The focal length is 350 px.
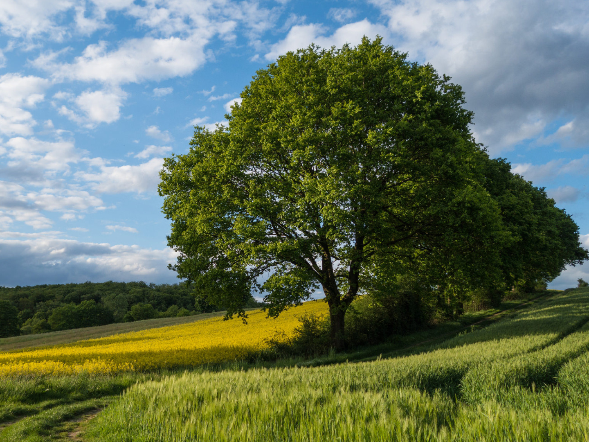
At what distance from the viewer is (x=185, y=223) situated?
19.2 m

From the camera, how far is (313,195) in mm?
16048

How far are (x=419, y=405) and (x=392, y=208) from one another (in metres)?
15.4

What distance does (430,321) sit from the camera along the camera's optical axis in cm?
2939

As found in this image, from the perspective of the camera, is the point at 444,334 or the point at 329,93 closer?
the point at 329,93

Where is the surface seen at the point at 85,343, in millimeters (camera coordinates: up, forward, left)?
(-11992, 32173, 20442)

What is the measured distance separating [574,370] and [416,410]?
609 centimetres

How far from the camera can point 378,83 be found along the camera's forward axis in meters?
18.7

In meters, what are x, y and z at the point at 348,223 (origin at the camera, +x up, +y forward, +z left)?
(-0.12, 16.44, -2.41)

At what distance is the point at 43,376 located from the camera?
1236cm

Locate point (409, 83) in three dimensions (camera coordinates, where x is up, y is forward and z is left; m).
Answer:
(6.55, 17.28, -5.40)

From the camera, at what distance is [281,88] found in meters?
19.1

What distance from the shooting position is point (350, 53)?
19514mm

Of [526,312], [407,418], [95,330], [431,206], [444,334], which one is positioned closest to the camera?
[407,418]

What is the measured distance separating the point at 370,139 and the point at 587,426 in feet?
44.7

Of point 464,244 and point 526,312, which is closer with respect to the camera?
point 464,244

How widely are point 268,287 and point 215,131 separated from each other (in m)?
10.0

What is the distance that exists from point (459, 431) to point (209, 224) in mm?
14641

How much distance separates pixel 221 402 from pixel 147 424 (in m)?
1.32

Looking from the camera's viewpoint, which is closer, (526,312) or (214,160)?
(214,160)

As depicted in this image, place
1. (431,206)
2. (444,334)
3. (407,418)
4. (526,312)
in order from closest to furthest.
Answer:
(407,418) < (431,206) < (444,334) < (526,312)

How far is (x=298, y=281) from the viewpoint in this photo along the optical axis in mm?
17374

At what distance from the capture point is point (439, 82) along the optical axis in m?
20.1
